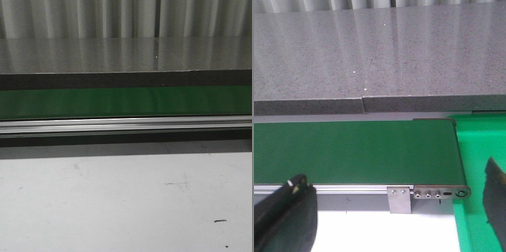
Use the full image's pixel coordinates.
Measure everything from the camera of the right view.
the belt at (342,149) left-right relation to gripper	Left
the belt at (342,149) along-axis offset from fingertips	29.8 centimetres
